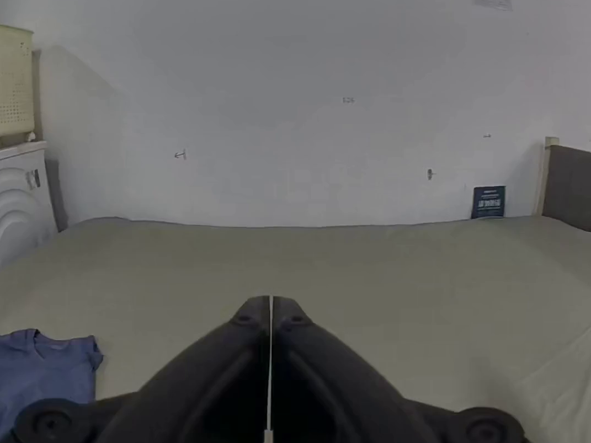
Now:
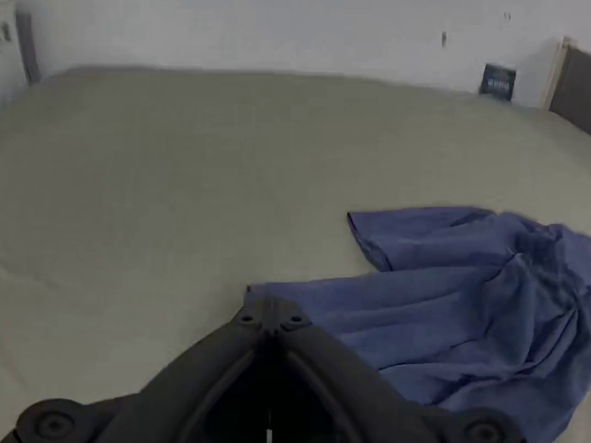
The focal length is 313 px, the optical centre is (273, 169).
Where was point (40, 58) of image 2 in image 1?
[67, 208]
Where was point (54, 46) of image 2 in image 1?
[80, 197]
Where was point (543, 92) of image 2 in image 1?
[534, 199]
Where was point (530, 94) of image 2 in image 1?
[522, 204]
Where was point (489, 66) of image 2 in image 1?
[477, 189]
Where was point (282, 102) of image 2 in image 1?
[280, 262]
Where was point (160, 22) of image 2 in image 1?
[175, 183]
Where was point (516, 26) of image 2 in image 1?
[496, 144]
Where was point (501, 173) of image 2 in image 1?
[476, 304]
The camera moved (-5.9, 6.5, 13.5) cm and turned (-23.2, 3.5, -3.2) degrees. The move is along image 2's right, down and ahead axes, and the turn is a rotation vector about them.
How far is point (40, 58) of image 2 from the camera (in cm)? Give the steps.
Same point in image 1: (67, 208)
Lens distortion: too large to triangulate
Depth ≈ 98.8 cm
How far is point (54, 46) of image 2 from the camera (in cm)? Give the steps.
Same point in image 1: (80, 197)
Lens distortion: too large to triangulate
Depth ≈ 96.6 cm
